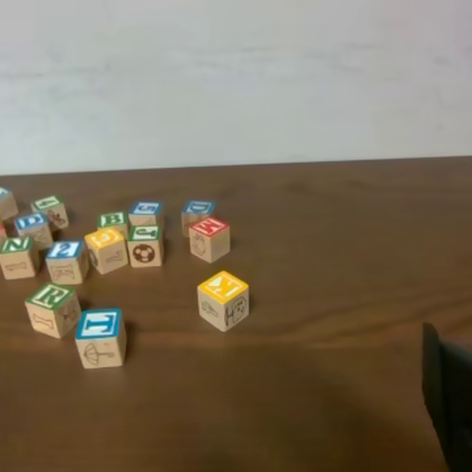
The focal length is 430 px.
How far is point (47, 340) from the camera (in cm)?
34.1
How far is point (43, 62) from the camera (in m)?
0.555
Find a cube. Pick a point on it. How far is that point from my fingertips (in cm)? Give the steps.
Where the fingertips would meet: pixel (196, 390), depth: about 9.5 cm
Cube: pixel (223, 290), depth: about 33.3 cm
Ahead = object depth - fingertip depth = 33.3 - 9.5 = 23.8 cm
Right of the fingertips: about 2.0 cm
Down from the fingertips: about 0.9 cm
Total distance = sqrt(ahead^2 + right^2 + down^2) = sqrt(23.8^2 + 2.0^2 + 0.9^2) = 23.9 cm
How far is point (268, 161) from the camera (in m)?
0.618
